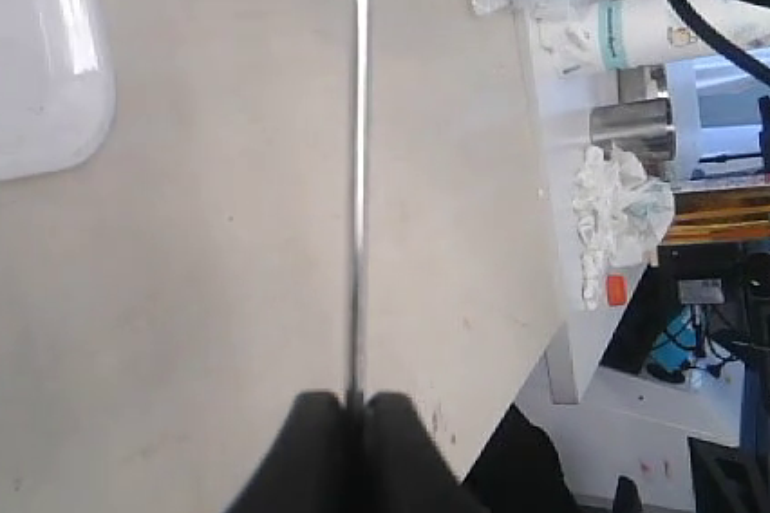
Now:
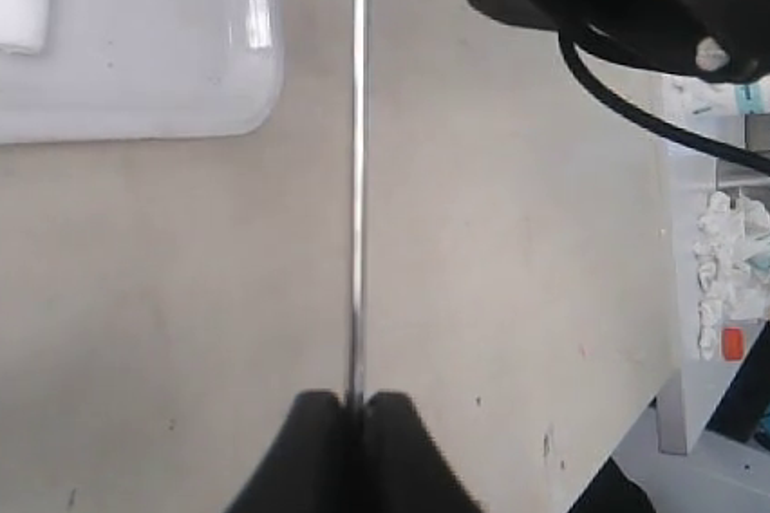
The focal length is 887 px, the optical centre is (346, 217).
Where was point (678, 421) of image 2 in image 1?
[567, 374]
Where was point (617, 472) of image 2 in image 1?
[519, 416]
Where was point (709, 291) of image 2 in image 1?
[590, 244]
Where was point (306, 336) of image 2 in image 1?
[167, 364]
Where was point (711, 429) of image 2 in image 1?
[605, 364]
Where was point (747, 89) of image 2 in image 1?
[612, 46]
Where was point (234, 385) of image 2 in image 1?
[88, 430]
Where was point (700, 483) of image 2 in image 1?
[599, 417]
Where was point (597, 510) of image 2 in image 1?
[500, 462]
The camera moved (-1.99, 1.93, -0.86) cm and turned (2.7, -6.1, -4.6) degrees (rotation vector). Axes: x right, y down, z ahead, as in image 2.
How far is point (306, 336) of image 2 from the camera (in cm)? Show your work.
Match in image 1: (167, 364)
Lens distortion: small
Without the rotation = (167, 364) rotated by (-2.7, 6.1, 4.6) degrees = (250, 394)
Disparity in y = 394 - 336 = 58 px
Pixels from centre = 394 - 217 = 177 px
Depth = (focal length × move down - pixels from centre × move ahead) / disparity = (887 × 1.93 - 177 × (-0.86)) / 58 = (1711.91 - (-152.22)) / 58 = 1864.13 / 58 = 32.1 cm
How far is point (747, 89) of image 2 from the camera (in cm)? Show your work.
Match in image 1: (612, 46)
Lens distortion: small
Without the rotation = (612, 46) rotated by (-2.7, 6.1, 4.6) degrees = (728, 109)
Disparity in y = 109 - 89 = 20 px
Pixels from centre = 109 - 217 = -108 px
Depth = (focal length × move down - pixels from centre × move ahead) / disparity = (887 × 1.93 - (-108) × (-0.86)) / 20 = (1711.91 - 92.88) / 20 = 1619.03 / 20 = 81.0 cm
